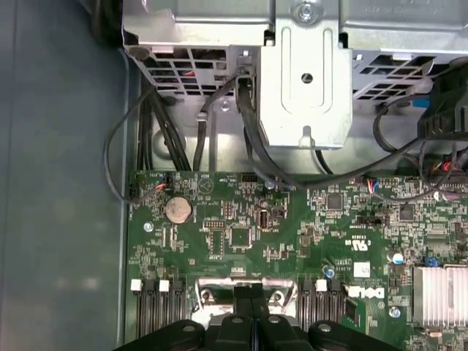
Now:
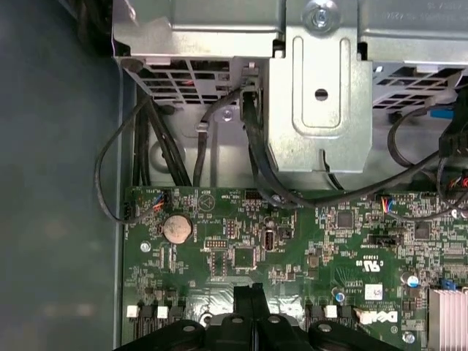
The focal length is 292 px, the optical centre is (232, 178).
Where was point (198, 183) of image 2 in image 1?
[198, 168]
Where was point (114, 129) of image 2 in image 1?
[121, 115]
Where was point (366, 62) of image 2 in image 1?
[347, 50]
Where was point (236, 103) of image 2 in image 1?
[233, 93]
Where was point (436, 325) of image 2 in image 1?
[420, 301]
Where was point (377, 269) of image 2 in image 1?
[365, 248]
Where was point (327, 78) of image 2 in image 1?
[312, 64]
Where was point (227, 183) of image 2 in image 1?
[224, 168]
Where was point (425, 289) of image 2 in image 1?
[409, 267]
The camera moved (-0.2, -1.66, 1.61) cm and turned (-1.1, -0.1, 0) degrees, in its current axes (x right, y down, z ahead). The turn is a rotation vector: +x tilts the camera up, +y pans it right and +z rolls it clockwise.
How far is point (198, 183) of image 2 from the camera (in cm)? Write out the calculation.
In image 1: (198, 168)
Lens distortion: small
With the camera's turn undone = (198, 168) rotated by (1.1, 0.1, 0) degrees = (198, 162)
Disparity in y = 162 - 183 = -21 px
Pixels from centre = 162 - 178 = -16 px
Depth = (focal length · move down - pixels from centre · move ahead) / disparity = (292 · (-1.66) - (-16) · 1.61) / (-21) = (-484.72 - (-25.76)) / (-21) = -458.96 / (-21) = 21.9 cm
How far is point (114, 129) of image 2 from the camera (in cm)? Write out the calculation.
In image 1: (121, 115)
Lens distortion: small
With the camera's turn undone = (121, 115) rotated by (1.1, 0.1, 0) degrees = (121, 109)
Disparity in y = 109 - 129 = -20 px
Pixels from centre = 109 - 178 = -69 px
Depth = (focal length · move down - pixels from centre · move ahead) / disparity = (292 · (-1.66) - (-69) · 1.61) / (-20) = (-484.72 - (-111.09)) / (-20) = -373.63 / (-20) = 18.7 cm
